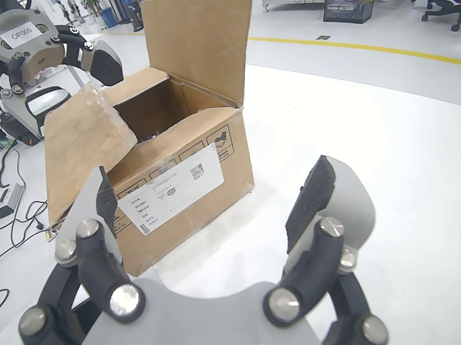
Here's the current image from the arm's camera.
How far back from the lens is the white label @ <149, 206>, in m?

0.252 m

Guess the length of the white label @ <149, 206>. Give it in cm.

12.9 cm

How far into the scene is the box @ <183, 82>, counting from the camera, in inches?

13.6 in

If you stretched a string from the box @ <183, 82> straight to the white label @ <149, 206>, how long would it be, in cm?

21.0 cm

